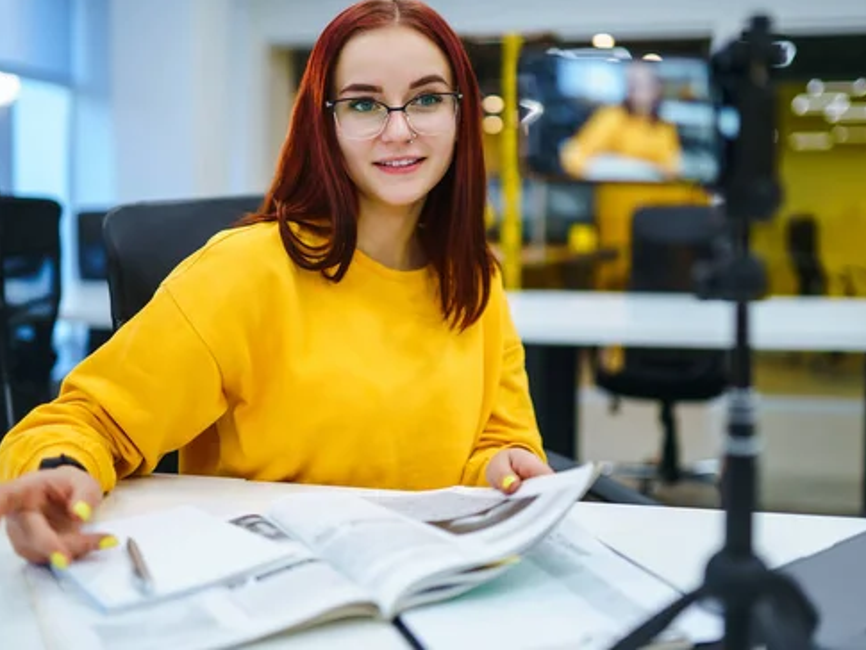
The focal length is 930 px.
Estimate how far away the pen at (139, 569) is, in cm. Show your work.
Edge pixels: (127, 537), (150, 593)
Actual size across the line of sight: about 5.0 cm
Apparent size = sqrt((150 - 127)^2 + (593 - 537)^2) = 61 px
Distance = focal length * actual size / apparent size = 930 * 5.0 / 61 = 76.2 cm
